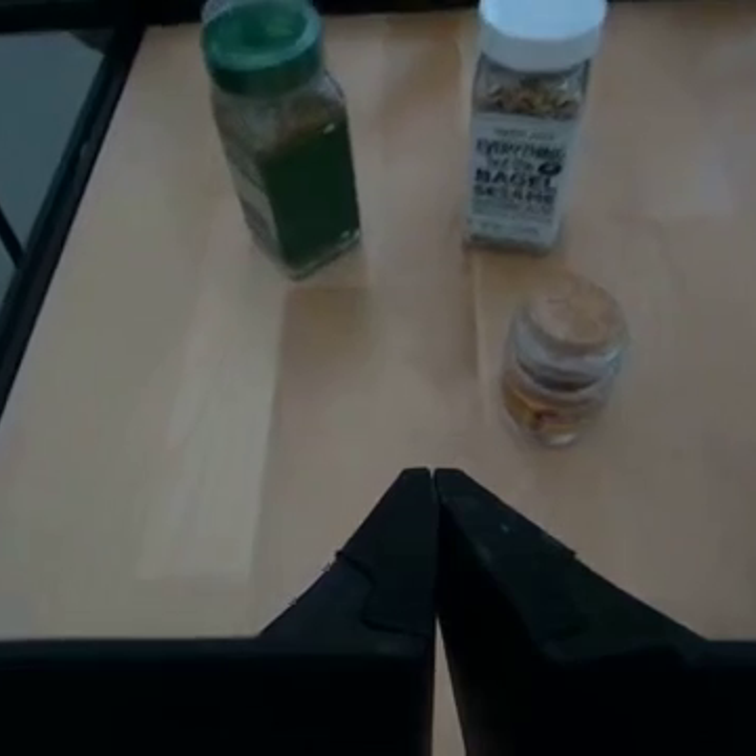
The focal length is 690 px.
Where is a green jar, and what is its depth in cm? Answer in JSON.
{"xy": [284, 135], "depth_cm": 25.8}
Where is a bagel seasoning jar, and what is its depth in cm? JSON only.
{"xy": [536, 127], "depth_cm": 25.9}
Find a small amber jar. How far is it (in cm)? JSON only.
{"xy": [563, 364], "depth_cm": 22.8}
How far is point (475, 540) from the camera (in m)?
0.079
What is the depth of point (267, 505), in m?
0.262
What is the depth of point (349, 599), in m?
0.064
